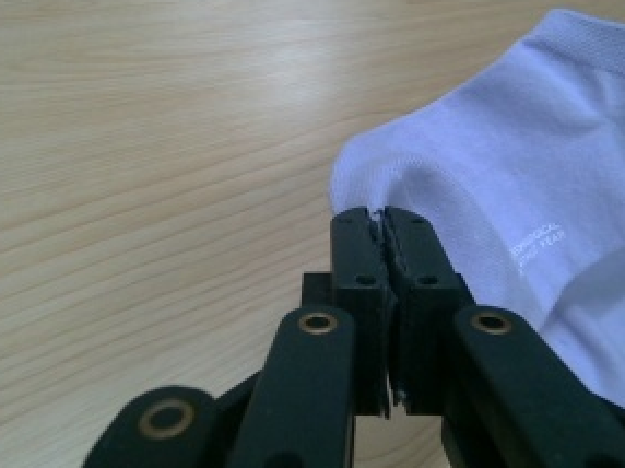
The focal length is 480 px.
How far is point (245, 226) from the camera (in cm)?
20.6
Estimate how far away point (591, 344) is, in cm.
19.7
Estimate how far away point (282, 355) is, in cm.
6.6
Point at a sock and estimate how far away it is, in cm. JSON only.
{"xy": [564, 156], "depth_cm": 16.6}
